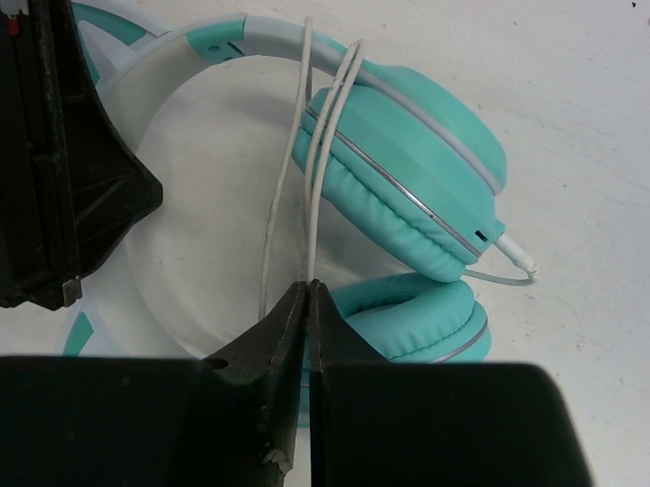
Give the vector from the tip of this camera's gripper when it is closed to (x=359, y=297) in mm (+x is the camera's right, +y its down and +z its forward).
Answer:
(20, 3, 14)

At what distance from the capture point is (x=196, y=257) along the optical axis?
220 millimetres

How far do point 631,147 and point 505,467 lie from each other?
0.895 ft

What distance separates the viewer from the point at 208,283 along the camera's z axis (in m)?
0.220

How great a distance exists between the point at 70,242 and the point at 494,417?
0.440ft

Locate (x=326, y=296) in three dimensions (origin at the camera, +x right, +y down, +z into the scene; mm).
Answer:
(0, 15, 129)

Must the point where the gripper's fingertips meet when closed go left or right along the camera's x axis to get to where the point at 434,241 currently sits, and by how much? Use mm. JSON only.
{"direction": "right", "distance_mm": 43}

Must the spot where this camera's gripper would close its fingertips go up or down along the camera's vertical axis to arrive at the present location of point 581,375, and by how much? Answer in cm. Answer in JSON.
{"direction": "down", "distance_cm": 5.6}

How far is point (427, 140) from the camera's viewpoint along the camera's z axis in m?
0.130

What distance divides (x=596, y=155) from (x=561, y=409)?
0.251 m

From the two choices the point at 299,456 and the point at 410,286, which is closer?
the point at 299,456

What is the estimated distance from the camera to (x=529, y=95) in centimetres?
23.1

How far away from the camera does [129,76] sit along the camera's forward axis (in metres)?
0.155

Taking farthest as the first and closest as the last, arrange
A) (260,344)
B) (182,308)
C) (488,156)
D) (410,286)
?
(182,308) > (410,286) > (488,156) > (260,344)

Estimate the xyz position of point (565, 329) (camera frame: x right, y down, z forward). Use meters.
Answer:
(0.138, 0.046, 0.226)

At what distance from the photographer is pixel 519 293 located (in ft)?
0.741

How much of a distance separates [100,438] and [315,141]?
11.5cm

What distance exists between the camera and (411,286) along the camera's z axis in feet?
0.515

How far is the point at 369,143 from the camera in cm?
13.0

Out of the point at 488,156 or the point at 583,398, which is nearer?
the point at 488,156

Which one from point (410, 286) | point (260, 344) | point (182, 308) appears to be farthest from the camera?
point (182, 308)

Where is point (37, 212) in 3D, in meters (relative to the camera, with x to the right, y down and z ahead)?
(-0.083, -0.011, 0.113)

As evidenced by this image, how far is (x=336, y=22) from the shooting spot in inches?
9.00

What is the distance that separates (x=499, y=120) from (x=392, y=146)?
0.442 feet

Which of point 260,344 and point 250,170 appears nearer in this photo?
point 260,344

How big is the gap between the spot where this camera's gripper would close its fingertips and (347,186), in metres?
0.043

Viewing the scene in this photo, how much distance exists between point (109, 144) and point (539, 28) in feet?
0.797
